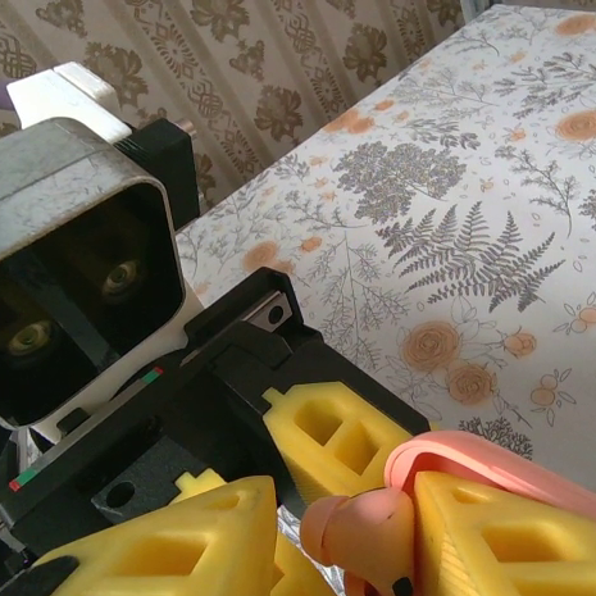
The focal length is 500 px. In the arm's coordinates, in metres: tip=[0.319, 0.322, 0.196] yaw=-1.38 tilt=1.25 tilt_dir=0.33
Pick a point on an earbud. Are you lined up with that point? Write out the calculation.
Earbud: at (360, 535)
Where the gripper would land if lowered vertically: (347, 497)
Gap right in the picture ≈ 0.004 m
Gap up in the picture ≈ -0.008 m
Picture right, in the arm's axes = (cos(yaw), sin(yaw)) = (cos(-1.38), sin(-1.38)) = (0.190, -0.982)
Picture up, in the arm's axes = (-sin(yaw), cos(yaw)) = (0.982, 0.190)
Move = gap right × picture right + gap up × picture up = 0.004 × (0.190, -0.982) + (-0.008) × (0.982, 0.190) = (-0.007, -0.005) m
Goal = tip + move = (0.319, 0.322) + (-0.007, -0.005) = (0.312, 0.317) m
Length of the move = √((-0.007)² + (-0.005)²) = 0.009 m
Lined up (within 0.02 m)? 0.009 < 0.02, so yes
